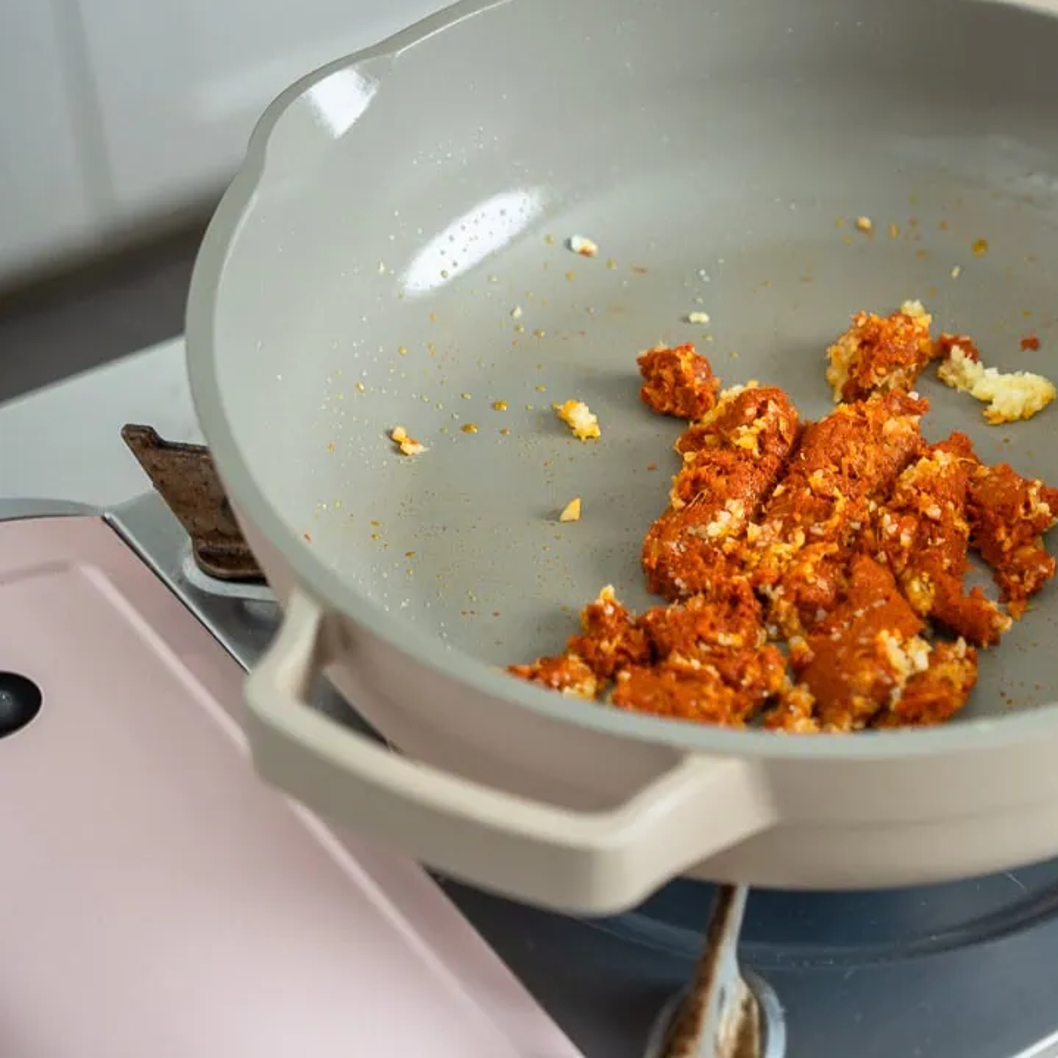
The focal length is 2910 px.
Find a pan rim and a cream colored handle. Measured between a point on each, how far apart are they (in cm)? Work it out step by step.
Pan rim: pixel (742, 736), depth ~ 53.1 cm
Cream colored handle: pixel (478, 810), depth ~ 52.0 cm
Offset across the image ~ 4.8 cm
Depth offset = 53.1 - 52.0 = 1.1 cm
Total distance = sqrt(offset across the image**2 + depth offset**2) = sqrt(4.8**2 + 1.1**2) = 4.9 cm
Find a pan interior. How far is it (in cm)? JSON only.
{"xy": [779, 264], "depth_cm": 79.3}
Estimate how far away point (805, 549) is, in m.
0.686
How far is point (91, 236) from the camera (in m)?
1.016
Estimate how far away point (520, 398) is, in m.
0.749
